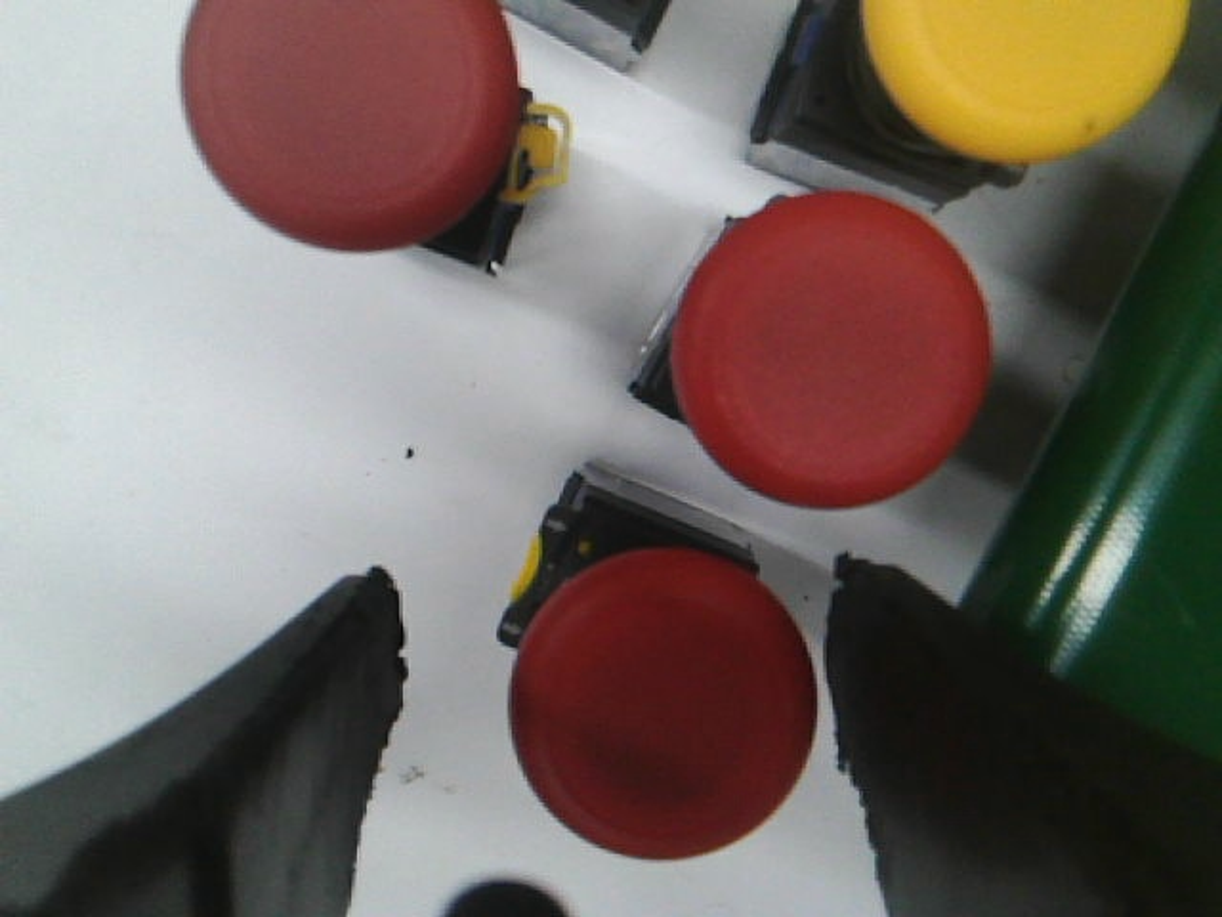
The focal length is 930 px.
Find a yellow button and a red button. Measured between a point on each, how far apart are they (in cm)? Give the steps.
Yellow button: at (1012, 81), depth ~ 10.9 cm
Red button: at (663, 686), depth ~ 11.3 cm
Offset in the image plane ~ 8.2 cm
Depth offset = 11.3 - 10.9 = 0.4 cm
Total distance = sqrt(offset in the image plane**2 + depth offset**2) = sqrt(8.2**2 + 0.4**2) = 8.2 cm
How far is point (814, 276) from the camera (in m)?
0.110
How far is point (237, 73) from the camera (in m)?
0.105
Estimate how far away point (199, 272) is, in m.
0.180
